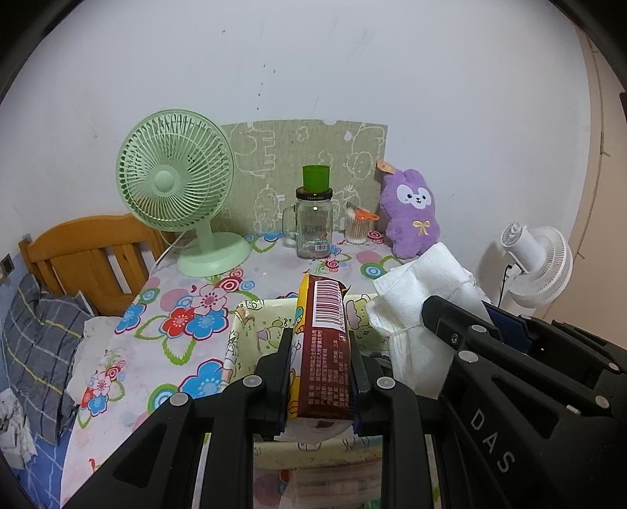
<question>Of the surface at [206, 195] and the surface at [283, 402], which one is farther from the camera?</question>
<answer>the surface at [206, 195]</answer>
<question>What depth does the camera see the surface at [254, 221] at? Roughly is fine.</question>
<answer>60 cm</answer>
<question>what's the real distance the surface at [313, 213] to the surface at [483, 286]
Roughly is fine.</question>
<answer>79 cm</answer>
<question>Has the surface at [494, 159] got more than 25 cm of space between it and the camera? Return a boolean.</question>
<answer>true</answer>
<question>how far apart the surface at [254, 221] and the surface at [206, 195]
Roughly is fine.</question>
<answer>26 cm</answer>
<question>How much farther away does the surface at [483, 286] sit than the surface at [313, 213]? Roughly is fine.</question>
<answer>36 cm</answer>
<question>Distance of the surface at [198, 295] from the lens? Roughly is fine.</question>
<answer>41 cm</answer>
